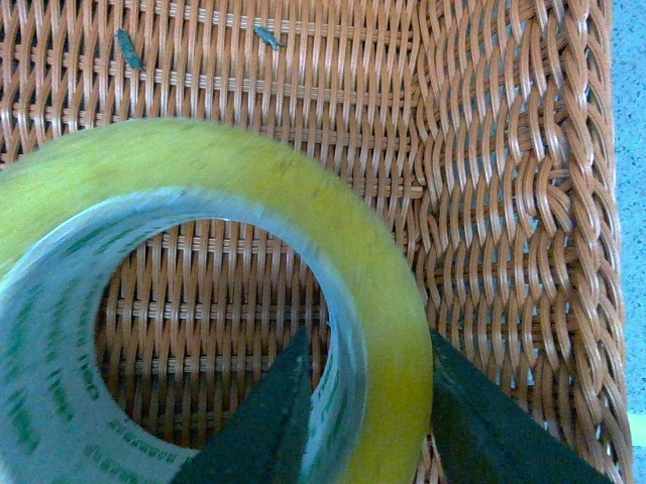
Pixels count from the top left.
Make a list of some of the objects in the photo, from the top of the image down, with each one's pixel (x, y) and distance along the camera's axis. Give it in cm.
- green plastic scrap: [261, 31]; 15.3 cm
- green plastic scrap: [129, 53]; 14.3 cm
- brown wicker basket: [480, 132]; 13.2 cm

